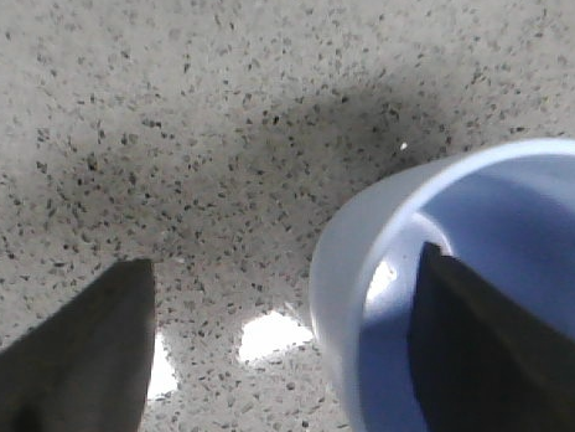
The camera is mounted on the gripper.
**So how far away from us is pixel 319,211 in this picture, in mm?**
approx. 210 mm

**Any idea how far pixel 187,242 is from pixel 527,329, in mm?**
approx. 134 mm

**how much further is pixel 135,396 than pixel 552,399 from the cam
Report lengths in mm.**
approx. 32 mm

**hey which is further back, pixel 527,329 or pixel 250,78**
pixel 250,78

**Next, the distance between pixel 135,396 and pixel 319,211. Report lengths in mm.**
approx. 114 mm

